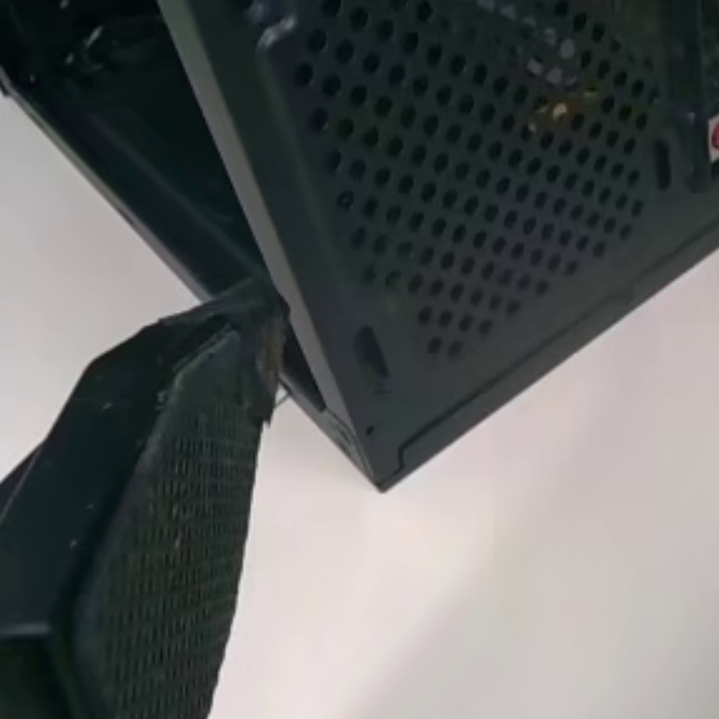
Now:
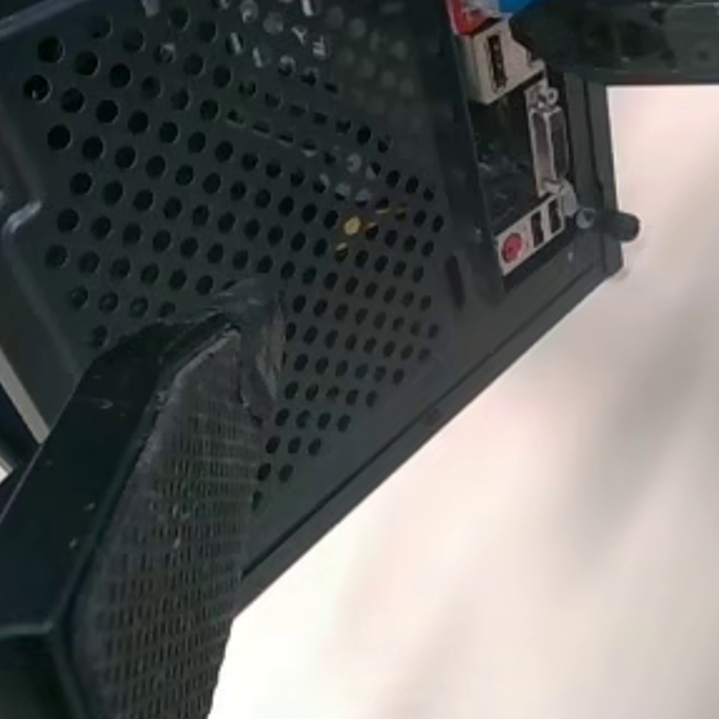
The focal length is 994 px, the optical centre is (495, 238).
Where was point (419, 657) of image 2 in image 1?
[606, 518]
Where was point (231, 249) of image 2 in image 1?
[460, 93]
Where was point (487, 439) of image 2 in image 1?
[681, 324]
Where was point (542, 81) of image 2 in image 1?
out of view
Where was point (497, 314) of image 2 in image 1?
[700, 201]
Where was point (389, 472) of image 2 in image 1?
[581, 345]
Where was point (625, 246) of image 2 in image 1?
out of view
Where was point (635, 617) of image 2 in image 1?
out of view
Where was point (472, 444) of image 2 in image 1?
[665, 327]
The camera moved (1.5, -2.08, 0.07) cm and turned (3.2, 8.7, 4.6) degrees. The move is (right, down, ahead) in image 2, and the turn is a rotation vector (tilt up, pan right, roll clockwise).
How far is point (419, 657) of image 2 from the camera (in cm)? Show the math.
In image 1: (606, 518)
Lens distortion: small
Without the rotation = (606, 518) rotated by (-3.2, -8.7, -4.6) degrees = (480, 573)
Disparity in y = 573 - 657 = -84 px
Pixels from centre = 573 - 238 = 335 px
Depth = (focal length * move down - pixels from centre * move ahead) / disparity = (994 * (-2.08) - 335 * 0.07) / (-84) = (-2067.52 - 23.45) / (-84) = -2090.97 / (-84) = 24.9 cm
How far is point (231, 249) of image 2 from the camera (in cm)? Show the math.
In image 1: (460, 93)
Lens distortion: small
Without the rotation = (460, 93) rotated by (-3.2, -8.7, -4.6) degrees = (298, 157)
Disparity in y = 157 - 249 = -92 px
Pixels from centre = 157 - 238 = -81 px
Depth = (focal length * move down - pixels from centre * move ahead) / disparity = (994 * (-2.08) - (-81) * 0.07) / (-92) = (-2067.52 - (-5.67)) / (-92) = -2061.85 / (-92) = 22.4 cm
